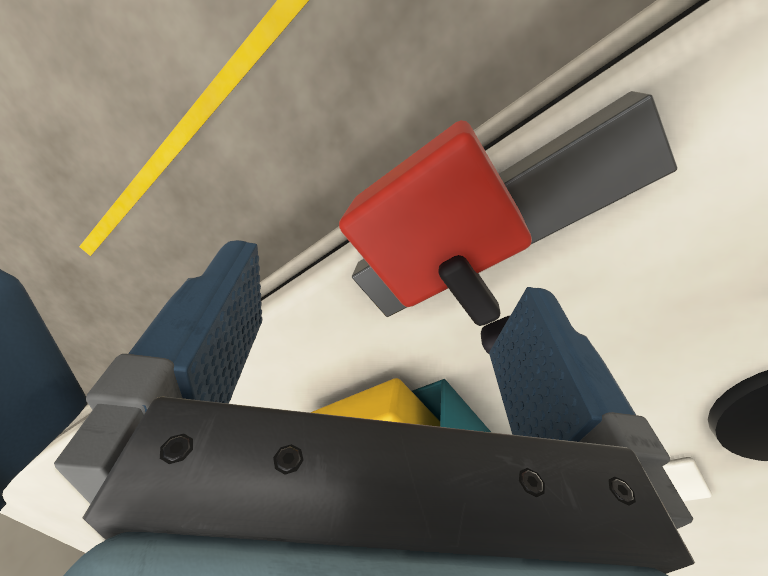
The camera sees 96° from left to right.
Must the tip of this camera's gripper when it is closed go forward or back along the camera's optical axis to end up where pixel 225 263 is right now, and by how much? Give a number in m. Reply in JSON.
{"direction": "back", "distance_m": 0.029}

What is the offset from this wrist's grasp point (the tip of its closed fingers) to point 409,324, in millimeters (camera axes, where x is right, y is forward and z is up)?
(23, 202, -29)

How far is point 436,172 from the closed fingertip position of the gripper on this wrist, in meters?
0.084

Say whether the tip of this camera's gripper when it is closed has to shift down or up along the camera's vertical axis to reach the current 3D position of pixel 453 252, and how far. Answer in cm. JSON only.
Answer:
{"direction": "up", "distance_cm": 2.7}

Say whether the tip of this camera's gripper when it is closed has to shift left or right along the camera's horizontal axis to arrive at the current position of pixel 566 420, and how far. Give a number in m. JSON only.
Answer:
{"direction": "right", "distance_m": 0.048}

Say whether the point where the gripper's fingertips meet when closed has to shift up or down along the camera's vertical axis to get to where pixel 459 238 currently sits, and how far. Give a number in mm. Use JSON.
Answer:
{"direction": "up", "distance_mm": 34}

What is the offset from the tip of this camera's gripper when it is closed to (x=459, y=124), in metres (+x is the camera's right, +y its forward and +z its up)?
(0.040, 0.060, 0.097)

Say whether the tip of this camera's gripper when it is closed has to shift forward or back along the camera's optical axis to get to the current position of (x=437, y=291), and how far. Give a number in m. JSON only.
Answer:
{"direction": "forward", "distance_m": 0.086}

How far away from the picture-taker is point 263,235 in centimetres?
121.9

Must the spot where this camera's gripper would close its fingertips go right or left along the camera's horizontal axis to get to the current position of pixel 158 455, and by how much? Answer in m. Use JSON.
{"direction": "left", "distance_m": 0.037}

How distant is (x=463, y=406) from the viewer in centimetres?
37.1

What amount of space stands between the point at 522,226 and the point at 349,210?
0.099 metres

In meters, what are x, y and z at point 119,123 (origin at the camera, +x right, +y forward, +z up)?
(-0.827, 1.074, 0.514)

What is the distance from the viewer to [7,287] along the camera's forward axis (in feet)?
0.195

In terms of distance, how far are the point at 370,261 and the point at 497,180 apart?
0.085 meters

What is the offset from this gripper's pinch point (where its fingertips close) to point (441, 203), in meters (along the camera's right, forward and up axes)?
(0.029, 0.054, 0.052)

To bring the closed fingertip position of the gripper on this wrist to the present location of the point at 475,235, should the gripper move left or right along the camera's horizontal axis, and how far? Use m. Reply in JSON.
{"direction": "right", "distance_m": 0.050}

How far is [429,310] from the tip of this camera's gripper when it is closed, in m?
0.194

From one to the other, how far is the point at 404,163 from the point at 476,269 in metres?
0.077

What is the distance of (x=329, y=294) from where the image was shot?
328mm
